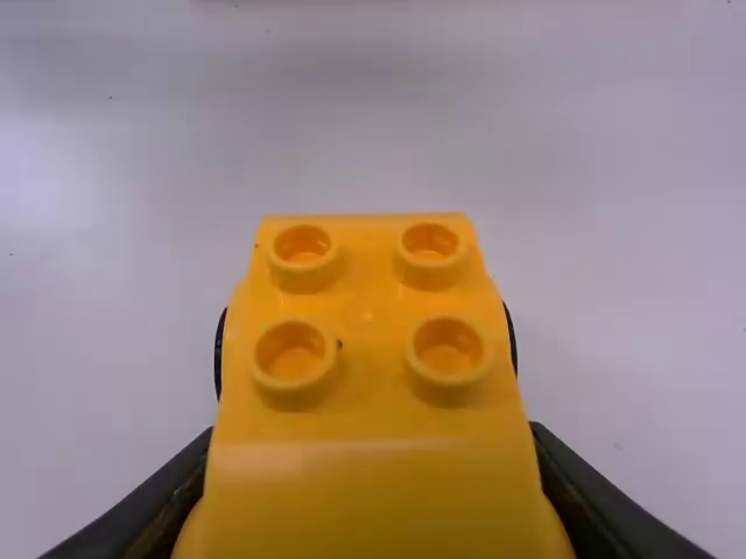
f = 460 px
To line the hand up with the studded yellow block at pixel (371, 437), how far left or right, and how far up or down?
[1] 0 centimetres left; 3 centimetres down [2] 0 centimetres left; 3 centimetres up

2

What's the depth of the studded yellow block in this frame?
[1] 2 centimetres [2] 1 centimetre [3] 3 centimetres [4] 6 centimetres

4

